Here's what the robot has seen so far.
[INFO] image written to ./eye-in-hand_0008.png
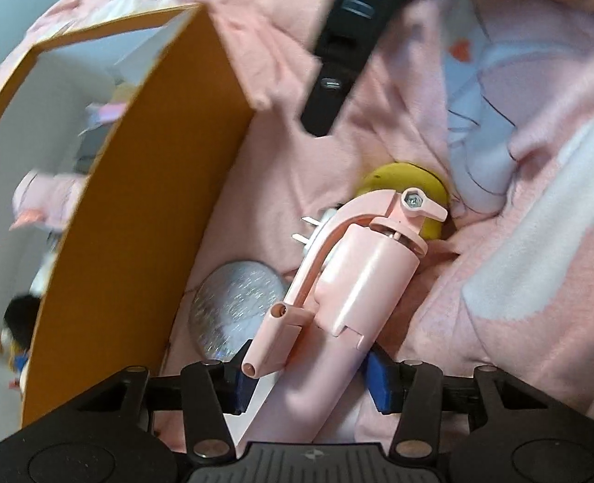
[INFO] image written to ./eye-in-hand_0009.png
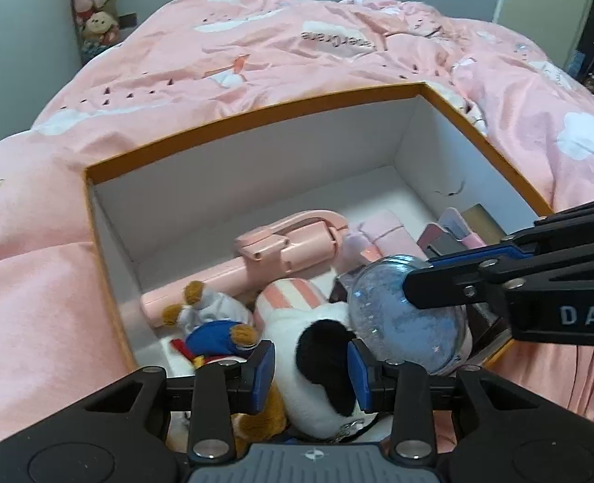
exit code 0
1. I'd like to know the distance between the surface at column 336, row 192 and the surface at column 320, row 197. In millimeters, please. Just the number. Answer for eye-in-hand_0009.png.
18
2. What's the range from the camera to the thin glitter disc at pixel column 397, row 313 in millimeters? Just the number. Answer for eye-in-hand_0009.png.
163
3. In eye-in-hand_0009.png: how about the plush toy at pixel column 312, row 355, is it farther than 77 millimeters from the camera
Yes
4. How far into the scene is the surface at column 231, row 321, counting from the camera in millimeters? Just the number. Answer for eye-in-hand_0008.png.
199
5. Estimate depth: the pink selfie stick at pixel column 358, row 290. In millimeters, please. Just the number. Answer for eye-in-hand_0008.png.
125
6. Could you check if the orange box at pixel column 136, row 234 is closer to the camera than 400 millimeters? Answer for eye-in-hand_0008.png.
Yes
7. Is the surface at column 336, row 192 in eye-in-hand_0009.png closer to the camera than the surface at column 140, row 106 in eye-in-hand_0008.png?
No
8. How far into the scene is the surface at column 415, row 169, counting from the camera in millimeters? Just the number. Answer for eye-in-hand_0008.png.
184
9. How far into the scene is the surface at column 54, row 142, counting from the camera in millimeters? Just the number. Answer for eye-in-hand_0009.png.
276
